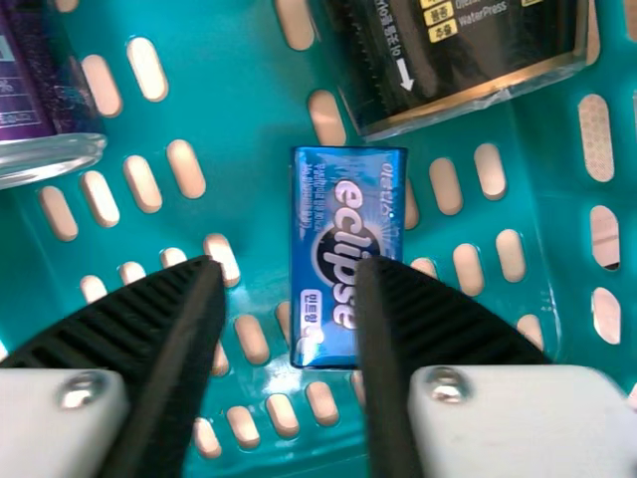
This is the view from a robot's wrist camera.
<question>In this picture, how far from the camera is the spot at (417,263)? Measure in centimeters. Leave out the unit.</question>
<answer>15.5</answer>
<question>If I drew a straight line from the spot at (430,259) to the spot at (417,263), how long would it be? Measure in centimeters. Leave out the unit.</question>
<answer>0.5</answer>
<question>The spot at (93,192) — depth? Measure in centimeters. Leave out the unit.</question>
<answer>14.9</answer>
<question>In the actual world, the spot at (511,289) is how far from the spot at (630,273)? Measure in centimeters. Leave out the unit.</question>
<answer>4.4</answer>
<question>I want to know how far the spot at (430,259) is from the camera. Measure in centimeters. Leave out the unit.</question>
<answer>15.5</answer>
<question>Estimate the distance between the camera and the spot at (630,273). Measure in centimeters. Leave out the unit.</question>
<answer>11.9</answer>
<question>Depth of the spot at (119,158) from the viewer? Measure in centimeters. Leave out the unit.</question>
<answer>14.7</answer>
